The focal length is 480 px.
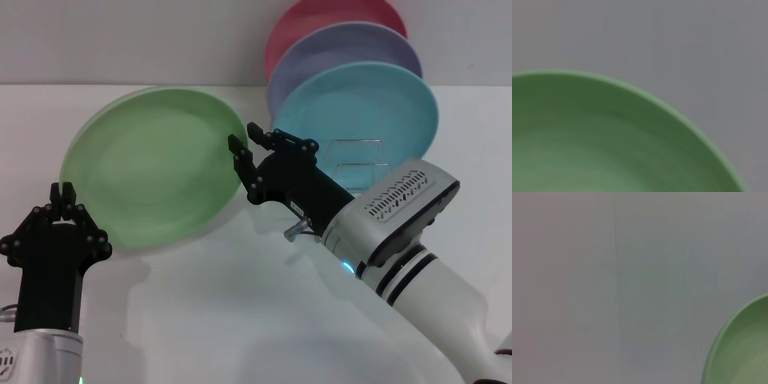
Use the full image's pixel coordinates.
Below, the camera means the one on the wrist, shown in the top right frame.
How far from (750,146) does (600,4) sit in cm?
12.7

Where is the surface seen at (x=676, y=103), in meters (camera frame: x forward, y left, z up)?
(0.294, -0.022, -0.005)

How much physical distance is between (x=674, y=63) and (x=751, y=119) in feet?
0.187

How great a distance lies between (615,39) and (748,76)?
0.279ft

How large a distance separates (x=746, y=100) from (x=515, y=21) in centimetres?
15.4

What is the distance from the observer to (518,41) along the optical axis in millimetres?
312

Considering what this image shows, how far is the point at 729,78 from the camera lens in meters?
0.288

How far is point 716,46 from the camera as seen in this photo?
0.946ft

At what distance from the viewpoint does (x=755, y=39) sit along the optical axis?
28.3 cm

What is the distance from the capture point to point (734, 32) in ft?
0.937

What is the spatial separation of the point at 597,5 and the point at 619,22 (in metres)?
0.018

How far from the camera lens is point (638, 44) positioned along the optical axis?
298mm

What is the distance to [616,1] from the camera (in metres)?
0.300

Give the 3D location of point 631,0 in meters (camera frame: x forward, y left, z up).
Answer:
(0.298, 0.005, 0.059)

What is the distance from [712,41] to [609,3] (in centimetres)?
6.9

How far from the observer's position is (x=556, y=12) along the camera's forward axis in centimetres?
30.7

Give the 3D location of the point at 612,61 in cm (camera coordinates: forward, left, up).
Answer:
(30.1, 1.7, 2.2)

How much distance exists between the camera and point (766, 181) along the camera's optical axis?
28.5 cm
